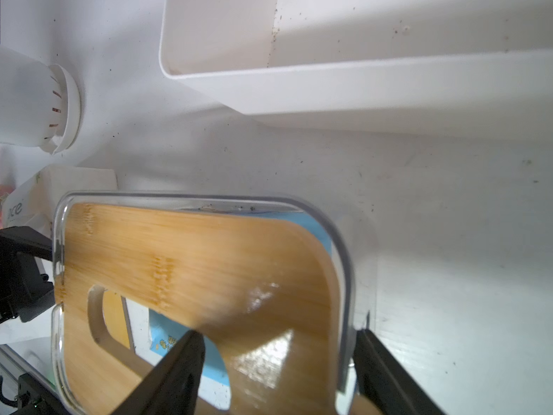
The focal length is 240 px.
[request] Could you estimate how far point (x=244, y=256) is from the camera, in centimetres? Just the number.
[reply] 8.4
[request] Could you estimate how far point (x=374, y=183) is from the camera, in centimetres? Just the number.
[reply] 16.3
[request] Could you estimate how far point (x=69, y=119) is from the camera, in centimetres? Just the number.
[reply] 32.4
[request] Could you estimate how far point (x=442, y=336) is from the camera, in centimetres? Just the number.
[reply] 14.6
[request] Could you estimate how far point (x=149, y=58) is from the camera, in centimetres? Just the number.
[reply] 26.8
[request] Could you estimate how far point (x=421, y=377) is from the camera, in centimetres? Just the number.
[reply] 15.2
